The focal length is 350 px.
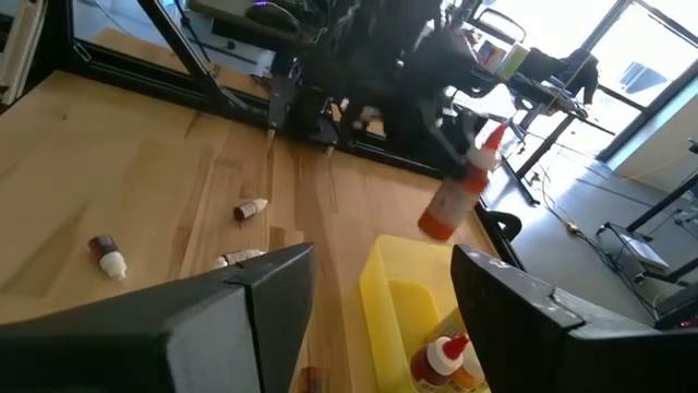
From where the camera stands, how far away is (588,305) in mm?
67

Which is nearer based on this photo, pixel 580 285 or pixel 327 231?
pixel 327 231

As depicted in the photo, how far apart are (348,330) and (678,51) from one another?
17.074 feet

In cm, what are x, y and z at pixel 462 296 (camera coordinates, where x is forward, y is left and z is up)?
(9.7, -3.0, -2.7)

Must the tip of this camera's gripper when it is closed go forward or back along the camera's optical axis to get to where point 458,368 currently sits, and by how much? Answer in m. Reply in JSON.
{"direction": "forward", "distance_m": 0.195}

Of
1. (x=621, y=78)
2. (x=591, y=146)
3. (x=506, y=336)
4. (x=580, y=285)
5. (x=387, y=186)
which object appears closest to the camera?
(x=506, y=336)

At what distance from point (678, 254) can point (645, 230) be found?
301mm

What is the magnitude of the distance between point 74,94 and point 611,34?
4563 millimetres

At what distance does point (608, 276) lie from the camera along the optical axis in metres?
2.629

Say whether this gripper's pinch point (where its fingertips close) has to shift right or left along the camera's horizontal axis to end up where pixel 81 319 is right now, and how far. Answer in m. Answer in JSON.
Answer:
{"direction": "left", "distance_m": 0.048}

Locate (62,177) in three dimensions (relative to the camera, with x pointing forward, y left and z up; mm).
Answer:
(375, 315, 22)

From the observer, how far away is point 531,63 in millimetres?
2449

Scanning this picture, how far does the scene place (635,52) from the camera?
373.8 centimetres

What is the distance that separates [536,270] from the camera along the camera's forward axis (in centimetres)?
228.4

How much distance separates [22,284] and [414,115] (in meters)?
0.356

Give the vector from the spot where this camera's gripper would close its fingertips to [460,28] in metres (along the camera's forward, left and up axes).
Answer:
(0.218, -0.087, 0.176)

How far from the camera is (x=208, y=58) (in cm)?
73.0

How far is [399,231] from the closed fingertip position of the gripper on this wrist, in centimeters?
44.9

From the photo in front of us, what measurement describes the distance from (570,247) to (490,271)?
3150 millimetres

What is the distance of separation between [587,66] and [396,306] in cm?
363.8

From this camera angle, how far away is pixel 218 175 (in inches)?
18.77

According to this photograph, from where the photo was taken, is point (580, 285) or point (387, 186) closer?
point (387, 186)

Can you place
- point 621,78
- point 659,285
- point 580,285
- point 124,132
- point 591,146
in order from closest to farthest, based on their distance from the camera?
point 124,132 < point 580,285 < point 659,285 < point 621,78 < point 591,146

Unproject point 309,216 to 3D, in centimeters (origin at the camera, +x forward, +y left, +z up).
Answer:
(49.2, 6.5, -2.7)

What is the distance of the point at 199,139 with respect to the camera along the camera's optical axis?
1.687ft

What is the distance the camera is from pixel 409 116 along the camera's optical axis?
0.998ft

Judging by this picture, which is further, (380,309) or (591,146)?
(591,146)
